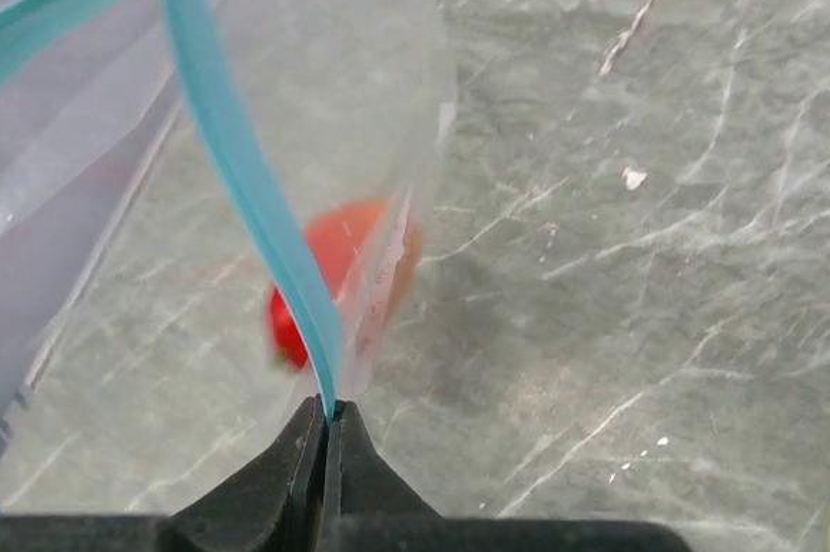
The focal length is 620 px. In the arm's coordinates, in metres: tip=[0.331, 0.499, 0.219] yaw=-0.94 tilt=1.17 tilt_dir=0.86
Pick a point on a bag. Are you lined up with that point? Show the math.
Bag: pixel (138, 115)
Where the gripper would land if it went straight down: (531, 451)
Gap right in the picture: about -0.296 m
Gap up in the picture: about 0.278 m
Picture right, in the arm's axes = (cos(yaw), sin(yaw)) = (cos(-0.94), sin(-0.94)) = (0.590, -0.808)
Picture up, in the arm's axes = (-sin(yaw), cos(yaw)) = (0.808, 0.590)
Move = gap right * picture right + gap up * picture up = -0.296 * (0.590, -0.808) + 0.278 * (0.808, 0.590) = (0.050, 0.403) m
Target = tip + move = (0.331, 0.499) + (0.050, 0.403) = (0.381, 0.902) m
Distance to move = sqrt(0.050^2 + 0.403^2) = 0.406 m
Lined up (within 0.02 m)? 0.406 >= 0.02, so no
